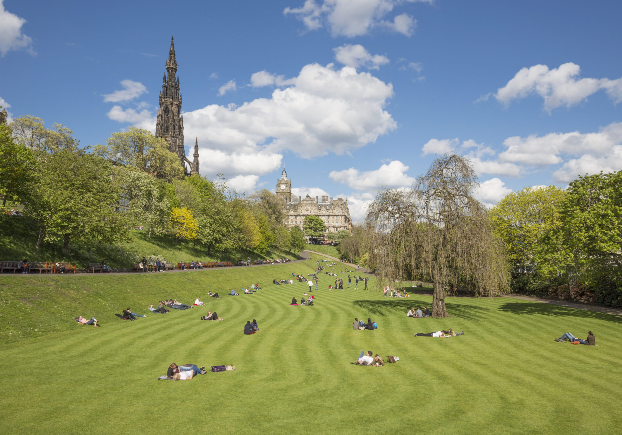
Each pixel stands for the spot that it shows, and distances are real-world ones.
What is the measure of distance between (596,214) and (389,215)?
54.9ft

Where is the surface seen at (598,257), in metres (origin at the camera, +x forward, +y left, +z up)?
(27.62, -23.59, -3.30)

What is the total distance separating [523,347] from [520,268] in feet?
115

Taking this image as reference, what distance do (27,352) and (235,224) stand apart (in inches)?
1827

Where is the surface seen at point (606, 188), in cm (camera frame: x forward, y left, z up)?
(2814, -2468, 244)

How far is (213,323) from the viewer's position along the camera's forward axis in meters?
24.4

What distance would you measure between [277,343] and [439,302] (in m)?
14.4

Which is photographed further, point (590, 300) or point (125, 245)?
point (125, 245)

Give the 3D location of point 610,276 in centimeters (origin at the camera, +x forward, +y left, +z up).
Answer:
(2895, -2573, -511)

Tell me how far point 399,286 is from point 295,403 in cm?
1626

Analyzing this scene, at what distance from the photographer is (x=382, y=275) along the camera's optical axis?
26016 mm

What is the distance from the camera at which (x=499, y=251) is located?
26.2 meters

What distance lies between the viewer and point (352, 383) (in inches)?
548

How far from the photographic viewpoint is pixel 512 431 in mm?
10234

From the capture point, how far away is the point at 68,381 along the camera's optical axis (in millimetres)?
13320

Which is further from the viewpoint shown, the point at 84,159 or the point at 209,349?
the point at 84,159

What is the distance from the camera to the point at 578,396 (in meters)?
12.6

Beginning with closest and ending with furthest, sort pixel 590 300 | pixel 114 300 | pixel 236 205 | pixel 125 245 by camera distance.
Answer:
pixel 114 300 < pixel 590 300 < pixel 125 245 < pixel 236 205

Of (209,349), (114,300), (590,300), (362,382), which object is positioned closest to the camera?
(362,382)

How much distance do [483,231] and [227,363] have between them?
19.4 meters

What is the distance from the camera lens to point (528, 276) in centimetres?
4559

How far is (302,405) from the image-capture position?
39.0 feet
